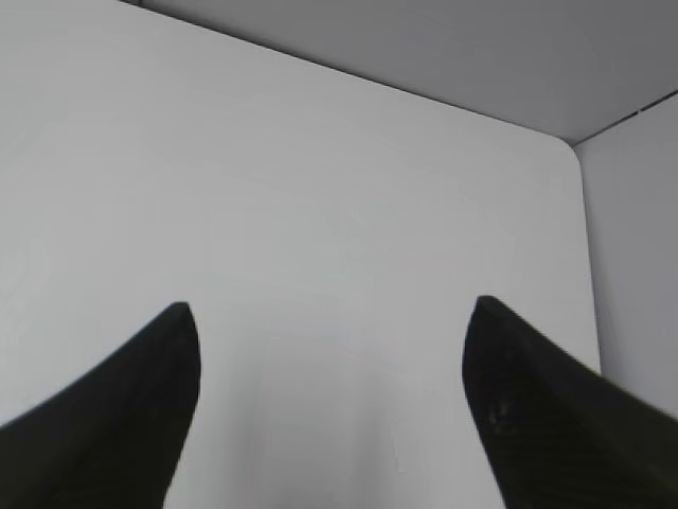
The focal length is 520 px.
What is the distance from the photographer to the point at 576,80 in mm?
390

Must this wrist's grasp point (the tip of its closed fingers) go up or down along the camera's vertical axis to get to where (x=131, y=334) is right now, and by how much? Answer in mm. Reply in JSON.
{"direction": "down", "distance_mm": 33}

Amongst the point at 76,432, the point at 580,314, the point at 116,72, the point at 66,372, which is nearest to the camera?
the point at 76,432

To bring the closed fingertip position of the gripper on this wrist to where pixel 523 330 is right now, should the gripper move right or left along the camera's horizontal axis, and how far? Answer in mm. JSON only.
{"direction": "right", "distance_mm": 37}

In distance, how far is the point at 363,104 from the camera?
39.7 cm

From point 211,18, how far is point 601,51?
0.267 meters

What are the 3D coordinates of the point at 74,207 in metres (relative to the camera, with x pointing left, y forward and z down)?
(0.159, 0.312, -0.017)

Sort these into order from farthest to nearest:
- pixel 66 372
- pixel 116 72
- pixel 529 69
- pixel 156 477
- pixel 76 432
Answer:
pixel 529 69 → pixel 116 72 → pixel 66 372 → pixel 156 477 → pixel 76 432

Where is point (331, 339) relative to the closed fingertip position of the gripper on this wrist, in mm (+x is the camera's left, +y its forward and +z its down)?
(6, 226, 44)

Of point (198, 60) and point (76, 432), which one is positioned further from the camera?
point (198, 60)

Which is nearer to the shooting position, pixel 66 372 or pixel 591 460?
pixel 591 460

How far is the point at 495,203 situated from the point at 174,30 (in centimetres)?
27.0

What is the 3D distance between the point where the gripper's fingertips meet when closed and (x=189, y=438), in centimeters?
22.5

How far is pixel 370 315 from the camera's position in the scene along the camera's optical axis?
360mm

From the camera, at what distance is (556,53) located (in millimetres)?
362

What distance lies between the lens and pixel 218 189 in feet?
1.127

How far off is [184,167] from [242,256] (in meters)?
0.069

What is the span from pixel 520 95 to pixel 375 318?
0.213 metres

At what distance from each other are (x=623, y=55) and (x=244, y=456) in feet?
1.186

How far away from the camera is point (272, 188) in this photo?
356 millimetres

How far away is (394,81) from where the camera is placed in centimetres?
40.9

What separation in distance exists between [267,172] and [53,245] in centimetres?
13.7

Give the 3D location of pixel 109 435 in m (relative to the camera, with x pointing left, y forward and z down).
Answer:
(0.032, 0.072, 0.028)

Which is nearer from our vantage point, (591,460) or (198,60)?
(591,460)

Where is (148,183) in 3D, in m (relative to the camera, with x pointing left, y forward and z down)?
(0.121, 0.329, -0.032)

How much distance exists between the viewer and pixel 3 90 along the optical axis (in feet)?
1.025

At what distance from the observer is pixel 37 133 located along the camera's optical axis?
314mm
